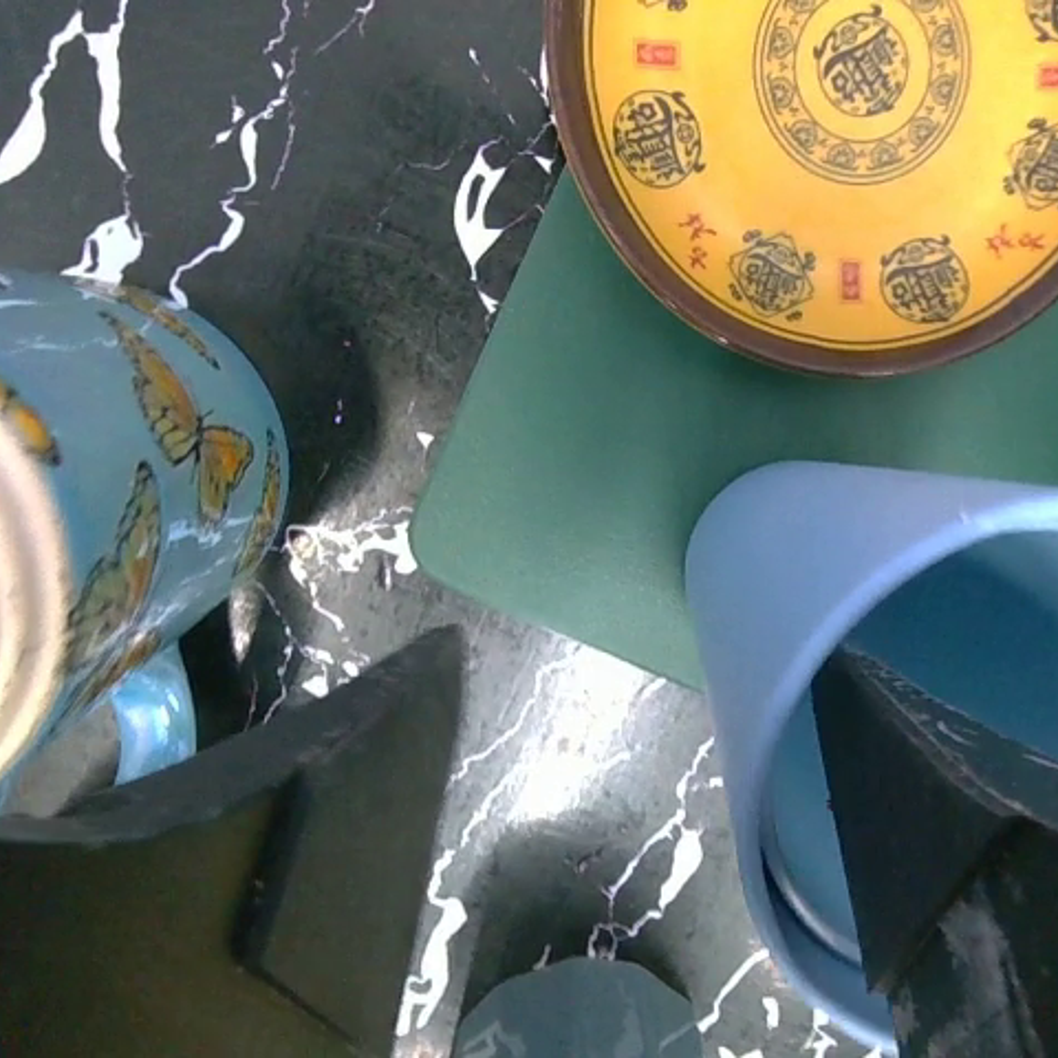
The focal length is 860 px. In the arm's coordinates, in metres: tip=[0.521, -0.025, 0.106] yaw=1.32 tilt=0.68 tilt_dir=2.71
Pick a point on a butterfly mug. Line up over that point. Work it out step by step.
Butterfly mug: pixel (139, 508)
Spot straight below the gripper: (596, 544)
Error right in the picture ≈ -0.080 m
Error up in the picture ≈ 0.025 m
Picture right, in the arm's axes = (cos(yaw), sin(yaw)) = (cos(1.32), sin(1.32)) = (0.248, 0.969)
Picture up, in the arm's axes = (-sin(yaw), cos(yaw)) = (-0.969, 0.248)
Move = error right × picture right + error up × picture up = -0.080 × (0.248, 0.969) + 0.025 × (-0.969, 0.248) = (-0.044, -0.071) m
Target = tip + move = (0.521, -0.025) + (-0.044, -0.071) = (0.477, -0.096) m
Distance to move = √((-0.044)² + (-0.071)²) = 0.084 m
Lined up to begin with (within 0.02 m)? 0.084 ≥ 0.02, so no
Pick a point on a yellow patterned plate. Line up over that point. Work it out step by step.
Yellow patterned plate: pixel (856, 155)
Spot straight below the gripper: (596, 544)
Error right in the picture ≈ 0.064 m
Error up in the picture ≈ 0.100 m
Picture right, in the arm's axes = (cos(yaw), sin(yaw)) = (cos(1.32), sin(1.32)) = (0.248, 0.969)
Picture up, in the arm's axes = (-sin(yaw), cos(yaw)) = (-0.969, 0.248)
Move = error right × picture right + error up × picture up = 0.064 × (0.248, 0.969) + 0.100 × (-0.969, 0.248) = (-0.081, 0.087) m
Target = tip + move = (0.521, -0.025) + (-0.081, 0.087) = (0.440, 0.062) m
Distance to move = √((-0.081)² + 0.087²) = 0.119 m
Lined up to begin with (within 0.02 m)? 0.119 ≥ 0.02, so no
